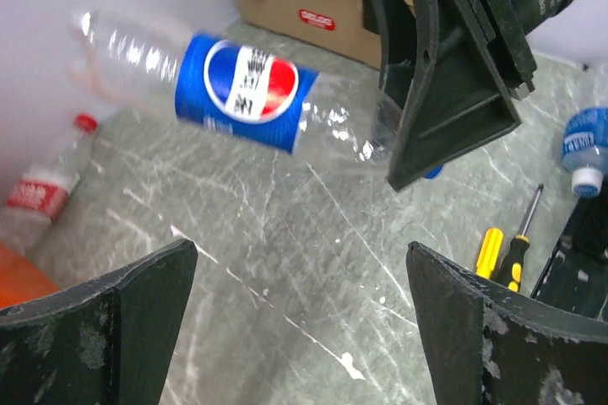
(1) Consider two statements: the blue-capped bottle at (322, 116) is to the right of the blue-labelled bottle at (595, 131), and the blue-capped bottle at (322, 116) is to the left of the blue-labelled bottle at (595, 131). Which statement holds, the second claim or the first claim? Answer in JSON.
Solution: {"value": "the second claim"}
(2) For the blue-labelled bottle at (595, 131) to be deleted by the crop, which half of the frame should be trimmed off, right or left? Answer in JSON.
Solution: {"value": "right"}
